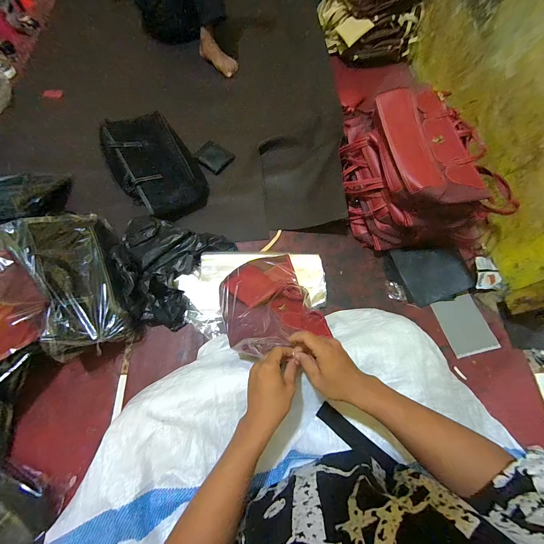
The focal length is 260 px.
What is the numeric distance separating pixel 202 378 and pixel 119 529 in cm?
23.3

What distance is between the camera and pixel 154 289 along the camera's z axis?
0.690 m

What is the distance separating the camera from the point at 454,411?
503 mm

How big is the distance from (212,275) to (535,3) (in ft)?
3.674

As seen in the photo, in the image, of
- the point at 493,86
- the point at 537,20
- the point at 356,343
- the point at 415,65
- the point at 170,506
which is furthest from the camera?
the point at 415,65

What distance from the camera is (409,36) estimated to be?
124.7 cm

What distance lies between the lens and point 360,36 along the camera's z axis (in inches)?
47.04

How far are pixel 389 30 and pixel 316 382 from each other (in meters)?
1.587

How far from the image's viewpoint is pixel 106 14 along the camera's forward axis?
1.523 m

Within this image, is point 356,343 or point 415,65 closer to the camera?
point 356,343

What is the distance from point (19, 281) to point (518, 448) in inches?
45.69

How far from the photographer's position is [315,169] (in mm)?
882

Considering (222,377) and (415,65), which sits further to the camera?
(415,65)

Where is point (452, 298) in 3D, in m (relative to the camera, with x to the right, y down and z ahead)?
(0.531, 0.077, 0.768)

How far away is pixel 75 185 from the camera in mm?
976

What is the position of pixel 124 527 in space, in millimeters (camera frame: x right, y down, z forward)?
(-221, 384, 392)

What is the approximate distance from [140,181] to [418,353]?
0.884 meters

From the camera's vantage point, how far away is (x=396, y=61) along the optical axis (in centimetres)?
132.0

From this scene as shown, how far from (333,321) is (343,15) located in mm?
1489

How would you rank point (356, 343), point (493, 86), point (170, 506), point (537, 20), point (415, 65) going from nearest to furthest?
point (170, 506), point (356, 343), point (537, 20), point (493, 86), point (415, 65)

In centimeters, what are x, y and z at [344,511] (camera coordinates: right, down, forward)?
(7.6, 25.4, 27.7)

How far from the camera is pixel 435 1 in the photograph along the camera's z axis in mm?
1100

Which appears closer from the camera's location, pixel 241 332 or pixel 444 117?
pixel 241 332
